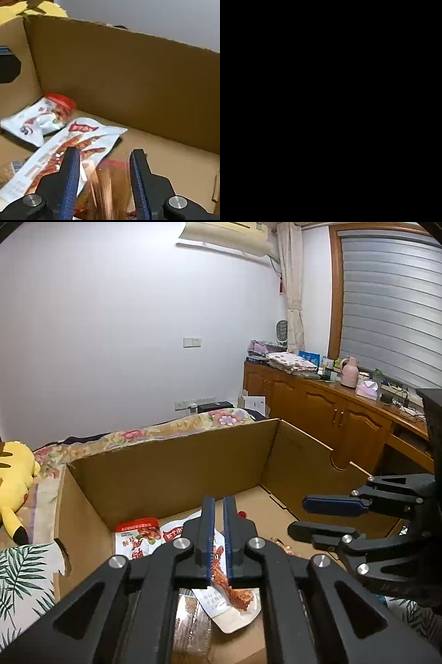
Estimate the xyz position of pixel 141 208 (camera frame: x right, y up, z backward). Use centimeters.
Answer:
(1.1, -3.5, -8.2)

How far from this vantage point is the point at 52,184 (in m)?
0.093

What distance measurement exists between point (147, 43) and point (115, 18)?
184.7cm

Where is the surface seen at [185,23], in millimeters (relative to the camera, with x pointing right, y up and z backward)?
(579, 655, -1730)

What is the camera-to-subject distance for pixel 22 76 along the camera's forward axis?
1.003ft

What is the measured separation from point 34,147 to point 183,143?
0.178 m

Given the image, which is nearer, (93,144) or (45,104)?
(93,144)

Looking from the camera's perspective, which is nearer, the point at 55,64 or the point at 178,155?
the point at 178,155

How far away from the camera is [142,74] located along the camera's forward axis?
0.259 m

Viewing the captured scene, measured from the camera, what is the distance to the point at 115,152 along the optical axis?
0.276m

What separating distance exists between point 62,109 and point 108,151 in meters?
0.093

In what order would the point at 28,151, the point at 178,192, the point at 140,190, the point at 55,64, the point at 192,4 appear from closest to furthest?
the point at 140,190 < the point at 178,192 < the point at 28,151 < the point at 55,64 < the point at 192,4

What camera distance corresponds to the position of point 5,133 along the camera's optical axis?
0.290m

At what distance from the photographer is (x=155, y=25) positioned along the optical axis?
184.5 cm

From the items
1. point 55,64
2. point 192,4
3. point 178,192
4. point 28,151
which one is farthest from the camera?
point 192,4

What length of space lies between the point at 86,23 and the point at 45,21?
58 millimetres

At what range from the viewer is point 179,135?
284 mm

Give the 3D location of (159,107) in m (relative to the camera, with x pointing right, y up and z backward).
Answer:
(0.056, 0.002, -0.274)

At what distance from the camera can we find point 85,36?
0.865ft

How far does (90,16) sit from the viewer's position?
202.3 centimetres

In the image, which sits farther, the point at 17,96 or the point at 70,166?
the point at 17,96

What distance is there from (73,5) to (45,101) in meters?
1.946

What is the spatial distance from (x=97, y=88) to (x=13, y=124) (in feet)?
0.375
